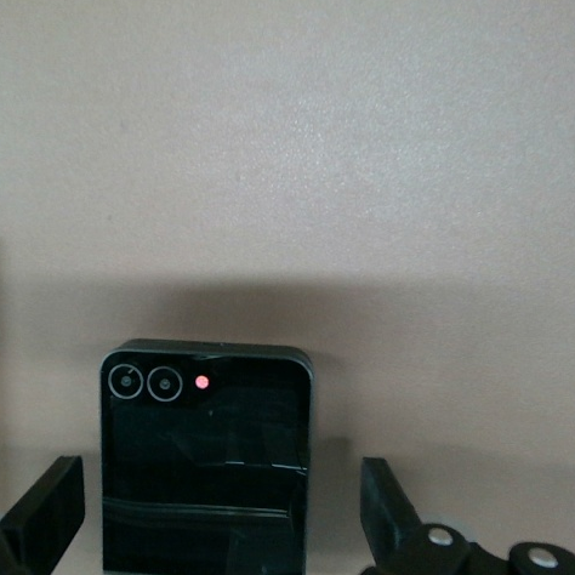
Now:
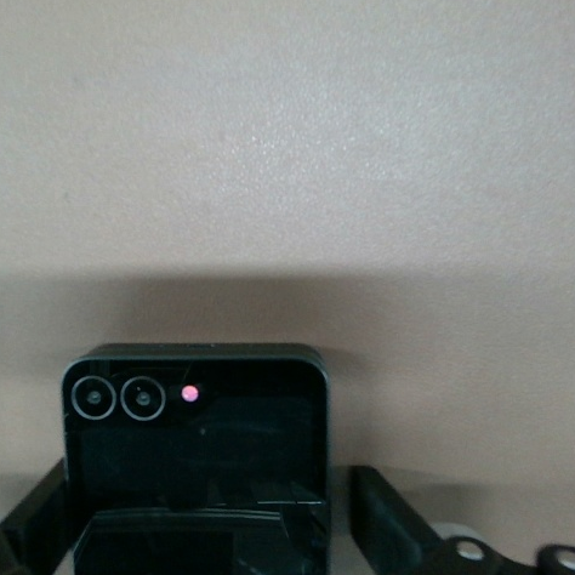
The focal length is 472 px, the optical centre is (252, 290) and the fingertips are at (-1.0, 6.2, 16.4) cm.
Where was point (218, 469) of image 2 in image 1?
[221, 444]
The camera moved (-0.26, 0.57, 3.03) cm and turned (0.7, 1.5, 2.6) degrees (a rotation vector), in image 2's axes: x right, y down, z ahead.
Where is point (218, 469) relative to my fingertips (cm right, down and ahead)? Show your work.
Same point in image 1: (221, 444)
Lens distortion: small
With the camera's turn undone = (221, 444) rotated by (-0.7, -1.5, -2.6) degrees = (216, 452)
Disparity in y = 452 - 469 = -17 px
Pixels from centre = 452 - 290 = 162 px
Depth = (focal length * move down - pixels from centre * move ahead) / disparity = (472 * 0.57 - 162 * 3.03) / (-17) = (269.04 - 490.86) / (-17) = -221.82 / (-17) = 13.0 cm
Right of the camera = (x - centre x) * depth / focal length = (218 - 252) * 13.0 / 472 = -0.9 cm
Down from the camera = (y - centre y) * depth / focal length = (469 - 290) * 13.0 / 472 = 4.9 cm
From the fingertips = (right, down, depth) - fingertips = (-0.9, 4.9, 13.0) - (-1.0, 6.2, 16.4) = (0.1, -1.3, -3.4) cm
Between the fingers? maybe
